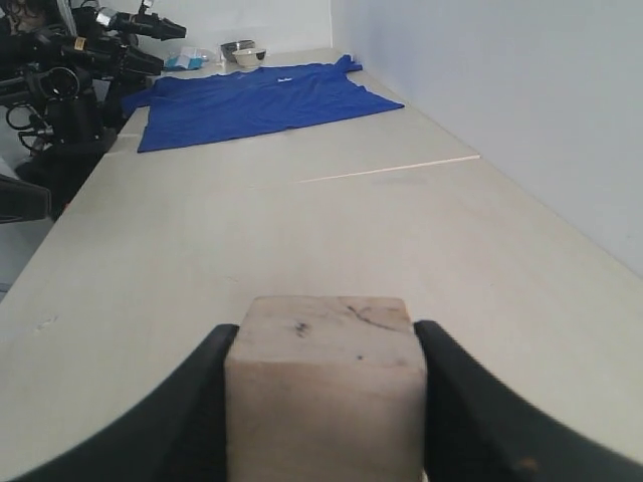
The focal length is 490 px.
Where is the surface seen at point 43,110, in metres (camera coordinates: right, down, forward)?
(-0.586, -0.237, 1.062)

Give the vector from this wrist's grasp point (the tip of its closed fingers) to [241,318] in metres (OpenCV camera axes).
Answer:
(-0.083, 0.067, 0.399)

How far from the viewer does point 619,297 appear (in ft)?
1.64

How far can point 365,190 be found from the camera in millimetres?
776

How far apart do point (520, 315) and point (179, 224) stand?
18.71 inches

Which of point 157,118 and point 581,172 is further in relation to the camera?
point 157,118

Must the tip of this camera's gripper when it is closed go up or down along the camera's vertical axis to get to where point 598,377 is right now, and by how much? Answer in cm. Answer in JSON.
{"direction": "down", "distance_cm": 9.4}

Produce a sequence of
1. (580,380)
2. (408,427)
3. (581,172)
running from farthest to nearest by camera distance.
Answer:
(581,172) → (580,380) → (408,427)

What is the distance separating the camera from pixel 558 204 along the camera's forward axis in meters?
0.65

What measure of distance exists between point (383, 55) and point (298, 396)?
1.33 metres

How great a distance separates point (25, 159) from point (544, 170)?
3.709 ft

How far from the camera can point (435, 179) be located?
2.587ft

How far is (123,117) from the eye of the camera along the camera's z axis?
138.2cm

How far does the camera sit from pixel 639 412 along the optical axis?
0.38 m

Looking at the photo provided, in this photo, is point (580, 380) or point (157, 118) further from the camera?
point (157, 118)

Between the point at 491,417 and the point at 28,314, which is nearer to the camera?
the point at 491,417

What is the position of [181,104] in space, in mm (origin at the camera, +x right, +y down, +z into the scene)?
(-378, -320, 1356)

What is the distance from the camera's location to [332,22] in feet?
6.45

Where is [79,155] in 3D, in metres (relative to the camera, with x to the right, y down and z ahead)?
(-0.522, -0.147, 1.087)

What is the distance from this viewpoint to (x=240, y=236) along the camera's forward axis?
67.6cm

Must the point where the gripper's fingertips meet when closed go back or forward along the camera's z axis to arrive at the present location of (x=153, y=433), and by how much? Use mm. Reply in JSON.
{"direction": "back", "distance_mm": 47}

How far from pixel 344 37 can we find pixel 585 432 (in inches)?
63.94

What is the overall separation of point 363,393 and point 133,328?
0.47m

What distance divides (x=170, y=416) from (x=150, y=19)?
67.25 inches

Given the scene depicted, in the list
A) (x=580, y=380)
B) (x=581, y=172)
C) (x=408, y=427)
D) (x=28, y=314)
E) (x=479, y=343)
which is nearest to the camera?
(x=408, y=427)

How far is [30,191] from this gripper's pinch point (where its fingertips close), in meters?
0.36

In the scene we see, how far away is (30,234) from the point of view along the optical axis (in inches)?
30.05
